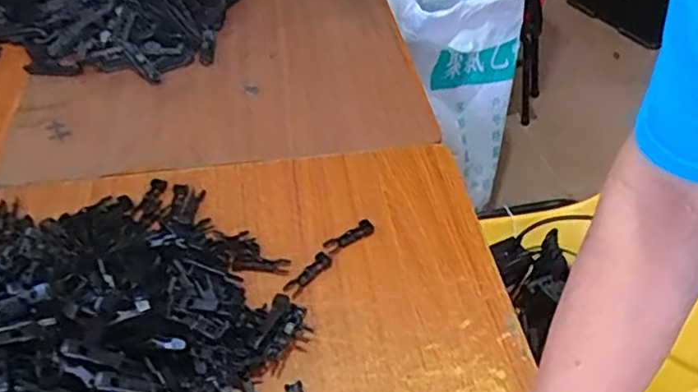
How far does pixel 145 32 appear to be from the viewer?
0.87m

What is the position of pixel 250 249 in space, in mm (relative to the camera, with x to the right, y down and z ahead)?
(-95, 51, 624)

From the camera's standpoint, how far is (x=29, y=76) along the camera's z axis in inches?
32.33

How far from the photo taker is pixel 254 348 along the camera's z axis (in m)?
0.53

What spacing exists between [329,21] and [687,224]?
2.347ft

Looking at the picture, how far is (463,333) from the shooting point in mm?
562

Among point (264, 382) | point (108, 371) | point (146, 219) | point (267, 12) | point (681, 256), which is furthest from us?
point (267, 12)

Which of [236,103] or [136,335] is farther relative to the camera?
[236,103]

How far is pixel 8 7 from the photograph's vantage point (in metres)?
0.92

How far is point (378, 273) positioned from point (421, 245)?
56mm

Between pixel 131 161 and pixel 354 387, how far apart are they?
36.2cm

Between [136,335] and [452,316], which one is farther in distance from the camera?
[452,316]

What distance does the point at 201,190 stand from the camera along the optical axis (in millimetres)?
686

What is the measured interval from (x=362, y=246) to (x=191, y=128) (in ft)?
0.86

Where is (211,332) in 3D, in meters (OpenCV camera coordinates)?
(-0.106, 0.106, 0.506)

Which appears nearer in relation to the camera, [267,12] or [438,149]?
[438,149]

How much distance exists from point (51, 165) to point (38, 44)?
0.830 ft

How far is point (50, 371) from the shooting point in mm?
443

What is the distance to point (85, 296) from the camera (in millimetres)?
505

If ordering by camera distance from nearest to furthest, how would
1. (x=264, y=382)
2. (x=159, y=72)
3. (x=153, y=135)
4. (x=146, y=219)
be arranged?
(x=264, y=382)
(x=146, y=219)
(x=153, y=135)
(x=159, y=72)

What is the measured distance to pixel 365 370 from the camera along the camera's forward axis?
0.54 m

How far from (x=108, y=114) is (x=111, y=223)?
0.587 ft

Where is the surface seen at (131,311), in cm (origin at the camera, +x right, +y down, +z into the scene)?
(-16.4, 8.7, 50.0)
